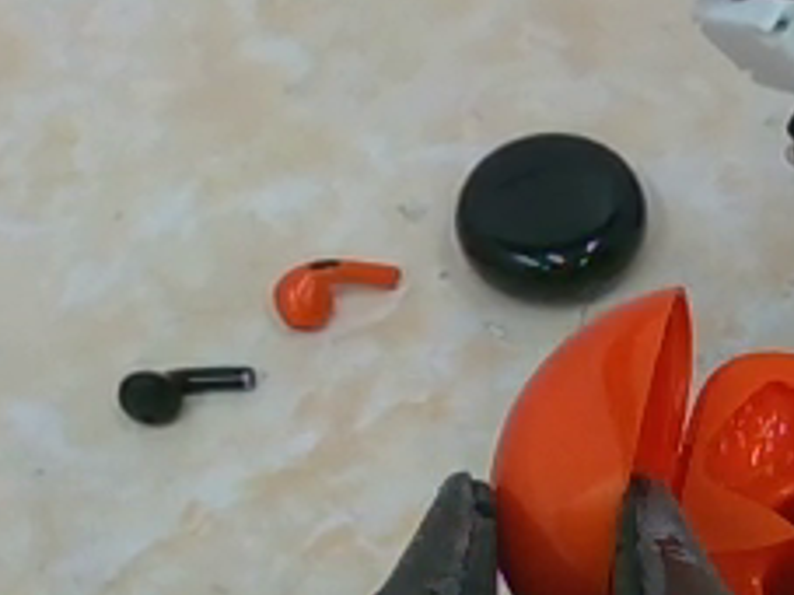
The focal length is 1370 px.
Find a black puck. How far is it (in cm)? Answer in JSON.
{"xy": [550, 218], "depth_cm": 34.5}
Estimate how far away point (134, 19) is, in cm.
42.6
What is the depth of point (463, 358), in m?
0.35
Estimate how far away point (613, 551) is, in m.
0.14
